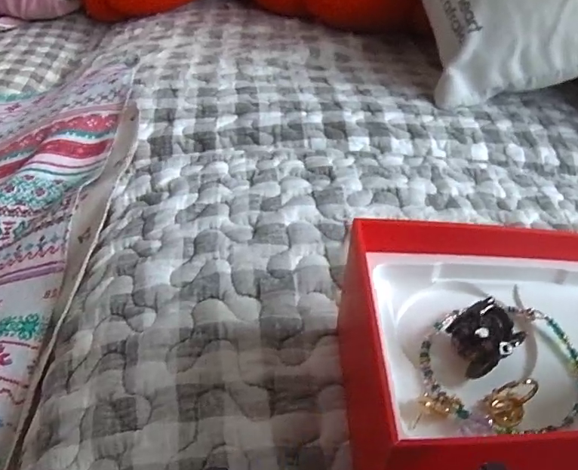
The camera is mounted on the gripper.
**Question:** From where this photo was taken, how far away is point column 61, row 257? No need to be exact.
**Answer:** The camera is 12 in from point column 61, row 257.

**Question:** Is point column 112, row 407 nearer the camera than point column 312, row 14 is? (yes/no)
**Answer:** Yes

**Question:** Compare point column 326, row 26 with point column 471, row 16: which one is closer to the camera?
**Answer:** The closer one is point column 471, row 16.

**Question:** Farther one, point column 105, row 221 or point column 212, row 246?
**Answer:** The more distant is point column 105, row 221.

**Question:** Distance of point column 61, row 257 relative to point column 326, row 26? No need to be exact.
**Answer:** Close to 17 in.

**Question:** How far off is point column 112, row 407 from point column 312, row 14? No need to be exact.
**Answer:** ~21 in

